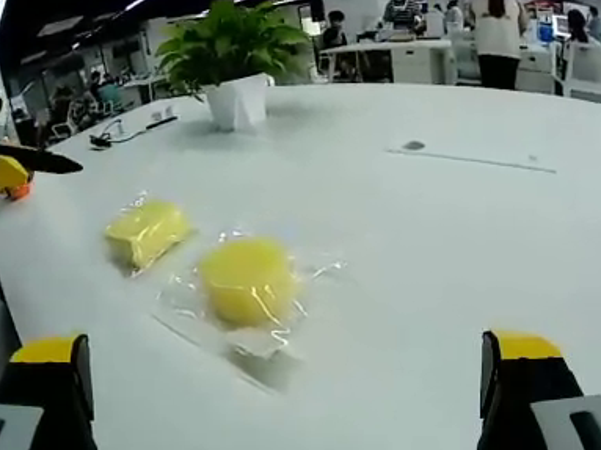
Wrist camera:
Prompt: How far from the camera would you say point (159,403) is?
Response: 0.20 m

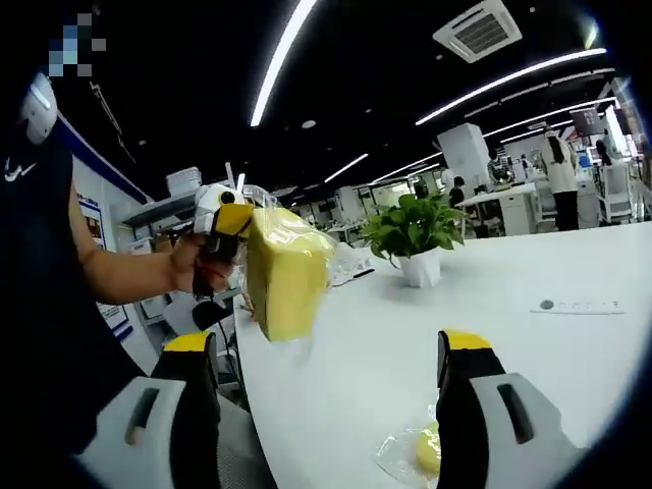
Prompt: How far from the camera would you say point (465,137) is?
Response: 4.24 m

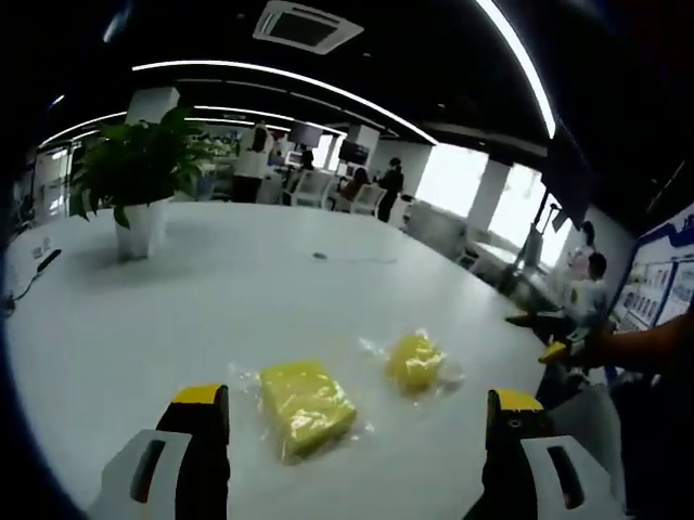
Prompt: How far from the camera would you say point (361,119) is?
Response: 4.86 m

